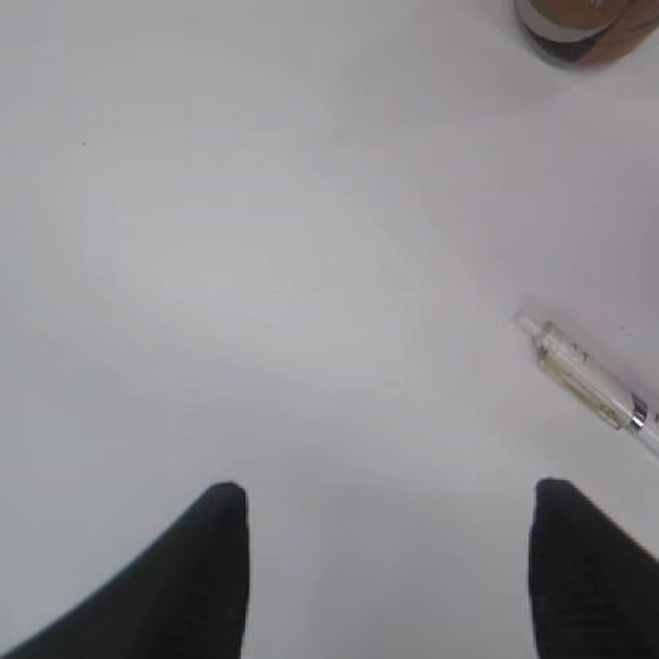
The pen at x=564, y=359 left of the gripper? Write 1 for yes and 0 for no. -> 0
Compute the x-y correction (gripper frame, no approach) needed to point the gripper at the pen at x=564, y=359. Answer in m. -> 0.067 m right and 0.035 m down
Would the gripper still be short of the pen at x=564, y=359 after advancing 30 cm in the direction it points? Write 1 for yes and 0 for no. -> 0
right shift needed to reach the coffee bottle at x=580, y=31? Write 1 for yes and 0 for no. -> 1
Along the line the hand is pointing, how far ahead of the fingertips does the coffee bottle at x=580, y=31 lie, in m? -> around 0.183 m
